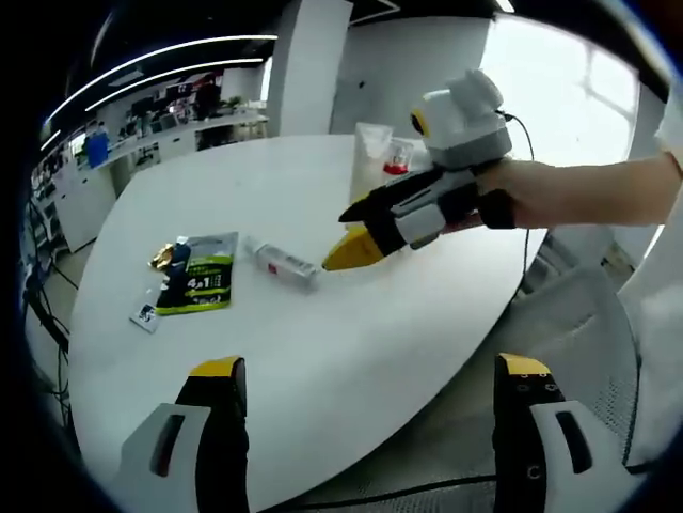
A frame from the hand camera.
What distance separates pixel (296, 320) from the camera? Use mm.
The camera is 239 millimeters from pixel (296, 320).
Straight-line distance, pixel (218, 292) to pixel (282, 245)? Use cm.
It's about 12.6 centimeters.
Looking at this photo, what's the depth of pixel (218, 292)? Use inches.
The depth is 9.5 inches.
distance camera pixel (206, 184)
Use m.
It's 0.470 meters away.
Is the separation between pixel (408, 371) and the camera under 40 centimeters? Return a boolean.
True
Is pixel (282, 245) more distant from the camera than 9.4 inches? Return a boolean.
True
